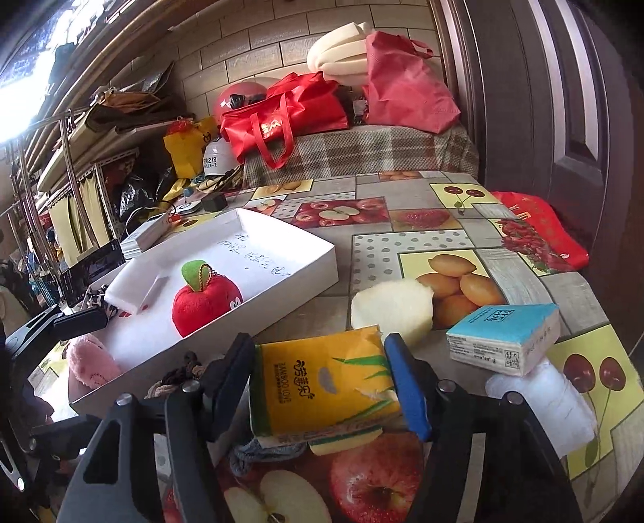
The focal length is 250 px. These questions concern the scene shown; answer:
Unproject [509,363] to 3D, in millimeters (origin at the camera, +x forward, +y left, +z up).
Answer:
(100, -105, -50)

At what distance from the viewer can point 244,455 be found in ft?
0.355

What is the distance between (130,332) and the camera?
22.9cm

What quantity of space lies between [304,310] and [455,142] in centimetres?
61.7

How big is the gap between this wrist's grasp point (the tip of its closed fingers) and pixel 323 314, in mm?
96

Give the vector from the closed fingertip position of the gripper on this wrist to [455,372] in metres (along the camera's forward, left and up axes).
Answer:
(0.018, -0.096, -0.034)

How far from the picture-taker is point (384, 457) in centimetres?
11.1

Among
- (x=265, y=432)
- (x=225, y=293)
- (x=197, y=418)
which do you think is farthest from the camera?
(x=225, y=293)

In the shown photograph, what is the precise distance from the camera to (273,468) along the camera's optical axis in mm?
113

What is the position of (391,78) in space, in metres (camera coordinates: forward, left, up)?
(0.508, -0.199, 0.538)

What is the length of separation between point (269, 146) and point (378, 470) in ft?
2.585

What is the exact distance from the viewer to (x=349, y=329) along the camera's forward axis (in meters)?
0.205

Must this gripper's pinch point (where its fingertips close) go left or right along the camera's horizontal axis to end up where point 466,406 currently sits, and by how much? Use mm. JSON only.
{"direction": "right", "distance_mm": 46}

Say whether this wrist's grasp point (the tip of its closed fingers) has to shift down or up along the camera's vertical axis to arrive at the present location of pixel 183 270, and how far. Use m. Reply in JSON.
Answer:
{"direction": "up", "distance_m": 0.038}

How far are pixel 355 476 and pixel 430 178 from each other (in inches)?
21.65

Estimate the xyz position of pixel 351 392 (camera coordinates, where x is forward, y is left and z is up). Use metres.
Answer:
(0.095, -0.014, -0.050)

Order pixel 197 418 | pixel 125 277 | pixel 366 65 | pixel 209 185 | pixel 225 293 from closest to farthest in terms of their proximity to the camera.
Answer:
1. pixel 197 418
2. pixel 225 293
3. pixel 125 277
4. pixel 366 65
5. pixel 209 185

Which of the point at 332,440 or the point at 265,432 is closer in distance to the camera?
the point at 265,432

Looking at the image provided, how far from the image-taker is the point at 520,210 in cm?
49.1

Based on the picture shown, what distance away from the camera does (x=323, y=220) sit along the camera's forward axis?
397 mm

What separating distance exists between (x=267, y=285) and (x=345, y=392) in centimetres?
19.3

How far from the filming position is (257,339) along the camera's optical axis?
0.689 feet

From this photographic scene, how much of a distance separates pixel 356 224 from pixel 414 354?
235 mm

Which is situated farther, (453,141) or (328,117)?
(328,117)

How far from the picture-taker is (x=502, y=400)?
0.201 ft

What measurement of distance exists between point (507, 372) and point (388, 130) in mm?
667

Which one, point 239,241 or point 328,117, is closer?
point 239,241
